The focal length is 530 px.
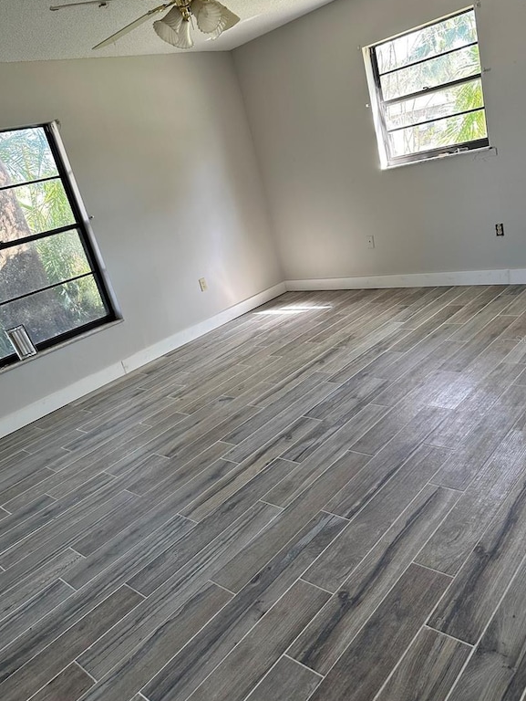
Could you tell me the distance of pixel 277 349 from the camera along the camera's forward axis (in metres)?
4.26

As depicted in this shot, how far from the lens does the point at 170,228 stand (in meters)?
4.93

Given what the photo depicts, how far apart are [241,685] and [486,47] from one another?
13.8 ft

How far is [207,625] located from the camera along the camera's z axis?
1813mm

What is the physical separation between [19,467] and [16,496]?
1.31 feet

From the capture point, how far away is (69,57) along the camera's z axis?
4093mm

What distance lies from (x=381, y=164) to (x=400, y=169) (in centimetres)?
20

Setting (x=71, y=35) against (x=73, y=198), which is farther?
(x=73, y=198)

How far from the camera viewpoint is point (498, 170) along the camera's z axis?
403cm

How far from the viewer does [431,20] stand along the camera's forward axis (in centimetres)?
396

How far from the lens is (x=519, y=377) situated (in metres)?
2.82

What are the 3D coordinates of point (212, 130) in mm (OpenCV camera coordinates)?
(-495, -2179, 5223)

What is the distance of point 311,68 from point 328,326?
2.39m

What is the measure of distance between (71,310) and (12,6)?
2225 millimetres

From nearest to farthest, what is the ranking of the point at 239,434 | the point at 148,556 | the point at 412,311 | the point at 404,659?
1. the point at 404,659
2. the point at 148,556
3. the point at 239,434
4. the point at 412,311

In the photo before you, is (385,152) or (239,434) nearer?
(239,434)

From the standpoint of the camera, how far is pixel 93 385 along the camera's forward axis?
4.46 meters

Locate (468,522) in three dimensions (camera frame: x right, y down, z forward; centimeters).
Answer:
(74, 62, 193)

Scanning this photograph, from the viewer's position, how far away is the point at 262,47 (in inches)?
199

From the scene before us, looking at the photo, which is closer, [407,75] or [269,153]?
[407,75]

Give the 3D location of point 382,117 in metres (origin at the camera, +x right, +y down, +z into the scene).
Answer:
(1.05, -2.06, 4.63)

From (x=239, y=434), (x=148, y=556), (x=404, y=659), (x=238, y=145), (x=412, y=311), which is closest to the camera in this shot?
(x=404, y=659)

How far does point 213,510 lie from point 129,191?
320cm
